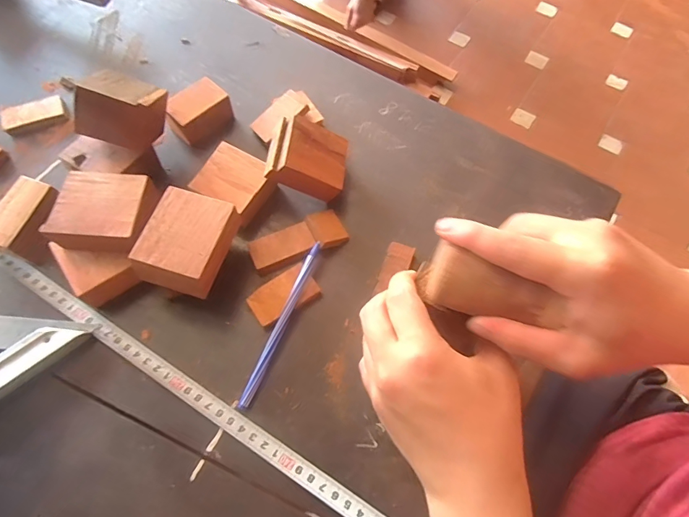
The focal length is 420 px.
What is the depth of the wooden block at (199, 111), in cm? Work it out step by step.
Edge pixels: (170, 128), (228, 94)
Actual span parallel to the image plane ≈ 6.3 cm
Apparent span = √((228 − 170)² + (128 − 94)²) = 67 px
Distance = focal length × actual span / apparent span = 420 × 6.3 / 67 = 39.5 cm
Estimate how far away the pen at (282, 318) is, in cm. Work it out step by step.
Edge pixels: (319, 242), (241, 409)
Actual span parallel to the image plane ≈ 14.4 cm
Apparent span = √((319 − 241)² + (409 − 242)²) = 184 px
Distance = focal length × actual span / apparent span = 420 × 14.4 / 184 = 32.9 cm
